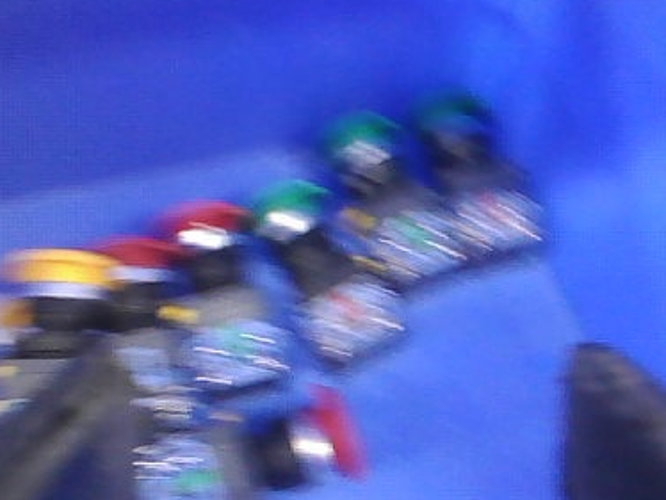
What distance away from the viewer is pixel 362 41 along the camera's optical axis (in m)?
0.36

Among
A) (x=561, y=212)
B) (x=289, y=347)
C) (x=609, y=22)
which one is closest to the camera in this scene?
(x=609, y=22)

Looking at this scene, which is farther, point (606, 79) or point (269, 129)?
point (269, 129)

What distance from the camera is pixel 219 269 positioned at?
0.35 meters

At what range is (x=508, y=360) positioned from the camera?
1.238ft

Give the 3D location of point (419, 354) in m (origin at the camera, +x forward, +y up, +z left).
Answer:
(0.376, -0.045, -0.037)

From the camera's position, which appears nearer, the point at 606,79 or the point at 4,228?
the point at 606,79

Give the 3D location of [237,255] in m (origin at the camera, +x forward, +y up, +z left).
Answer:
(0.358, -0.002, 0.039)

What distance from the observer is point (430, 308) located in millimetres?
387

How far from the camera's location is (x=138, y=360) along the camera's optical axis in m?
0.33

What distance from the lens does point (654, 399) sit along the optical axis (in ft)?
0.31

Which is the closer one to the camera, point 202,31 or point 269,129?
point 202,31

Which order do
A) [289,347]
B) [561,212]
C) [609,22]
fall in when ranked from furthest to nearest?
[561,212], [289,347], [609,22]

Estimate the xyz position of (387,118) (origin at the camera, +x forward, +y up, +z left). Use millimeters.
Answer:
(411, 63, -26)

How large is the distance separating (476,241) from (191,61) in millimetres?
140

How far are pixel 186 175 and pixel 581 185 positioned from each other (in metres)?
0.18

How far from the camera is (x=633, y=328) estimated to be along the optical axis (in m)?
0.34

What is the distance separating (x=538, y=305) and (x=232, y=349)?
140mm

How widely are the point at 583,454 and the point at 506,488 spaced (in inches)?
10.22

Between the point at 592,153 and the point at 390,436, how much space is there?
0.453ft

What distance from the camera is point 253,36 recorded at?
34.0 centimetres

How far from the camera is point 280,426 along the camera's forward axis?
330 mm

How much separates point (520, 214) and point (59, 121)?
0.20 meters
